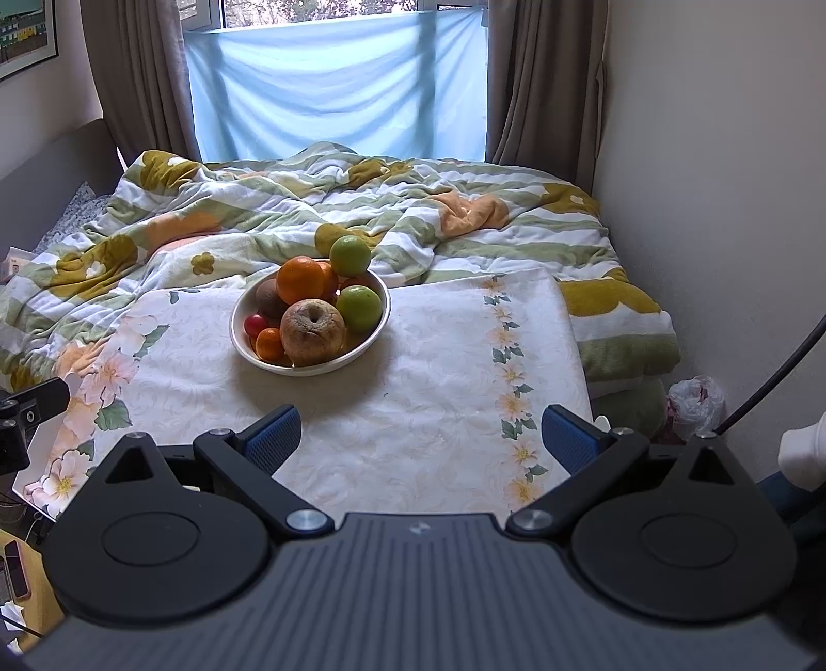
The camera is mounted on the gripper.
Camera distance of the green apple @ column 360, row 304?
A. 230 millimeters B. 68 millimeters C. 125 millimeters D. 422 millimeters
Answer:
D
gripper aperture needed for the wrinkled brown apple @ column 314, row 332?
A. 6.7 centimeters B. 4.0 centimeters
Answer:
A
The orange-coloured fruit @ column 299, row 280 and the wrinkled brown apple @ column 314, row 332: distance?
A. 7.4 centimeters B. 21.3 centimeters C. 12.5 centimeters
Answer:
A
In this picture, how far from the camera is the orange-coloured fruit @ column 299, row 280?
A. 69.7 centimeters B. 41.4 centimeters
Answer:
B
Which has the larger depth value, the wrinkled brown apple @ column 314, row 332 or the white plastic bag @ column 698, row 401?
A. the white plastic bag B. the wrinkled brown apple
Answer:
A
